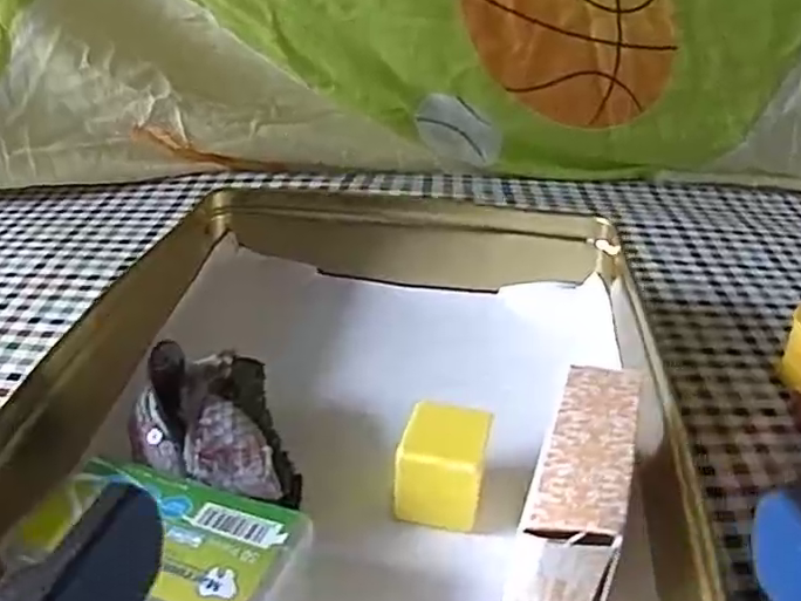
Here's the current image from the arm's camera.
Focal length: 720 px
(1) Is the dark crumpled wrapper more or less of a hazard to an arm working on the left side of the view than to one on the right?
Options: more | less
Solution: more
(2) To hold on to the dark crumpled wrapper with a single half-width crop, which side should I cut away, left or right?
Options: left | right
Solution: right
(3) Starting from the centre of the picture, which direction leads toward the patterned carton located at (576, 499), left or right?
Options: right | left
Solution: right
